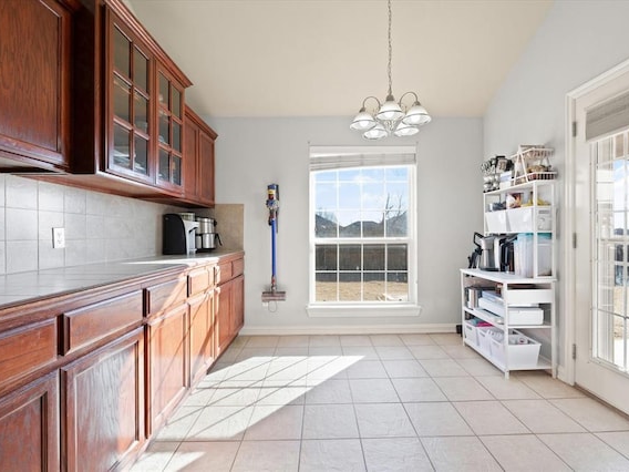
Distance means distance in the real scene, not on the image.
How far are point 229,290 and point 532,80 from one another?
323 centimetres

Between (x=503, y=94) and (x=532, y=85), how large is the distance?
1.48ft

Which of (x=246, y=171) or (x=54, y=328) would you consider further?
(x=246, y=171)

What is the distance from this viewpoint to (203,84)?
355 cm

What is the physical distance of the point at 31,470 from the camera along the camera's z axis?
1095 millimetres

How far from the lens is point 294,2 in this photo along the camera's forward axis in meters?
2.79

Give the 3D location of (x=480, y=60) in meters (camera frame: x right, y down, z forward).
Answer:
(1.50, -1.59, 3.29)

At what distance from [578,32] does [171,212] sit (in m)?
3.68

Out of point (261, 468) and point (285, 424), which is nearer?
point (261, 468)

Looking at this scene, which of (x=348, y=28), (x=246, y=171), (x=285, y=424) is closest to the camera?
(x=285, y=424)

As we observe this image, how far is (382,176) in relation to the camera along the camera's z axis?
407 centimetres

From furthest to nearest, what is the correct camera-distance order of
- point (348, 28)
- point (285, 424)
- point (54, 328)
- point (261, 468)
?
point (348, 28) > point (285, 424) > point (261, 468) > point (54, 328)

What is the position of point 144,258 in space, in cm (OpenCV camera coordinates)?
(-130, 17, 284)

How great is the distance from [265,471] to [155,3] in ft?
10.4

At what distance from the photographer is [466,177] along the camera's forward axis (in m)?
3.98

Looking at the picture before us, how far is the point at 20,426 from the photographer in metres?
1.05

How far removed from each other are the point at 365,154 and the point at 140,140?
8.04ft

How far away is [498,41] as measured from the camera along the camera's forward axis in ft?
10.2

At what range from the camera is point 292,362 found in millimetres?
3134

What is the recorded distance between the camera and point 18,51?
4.49 feet

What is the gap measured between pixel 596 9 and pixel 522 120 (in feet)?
3.21

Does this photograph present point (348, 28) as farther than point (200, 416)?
Yes

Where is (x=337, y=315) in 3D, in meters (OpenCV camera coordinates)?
(0.25, 0.86, 3.99)
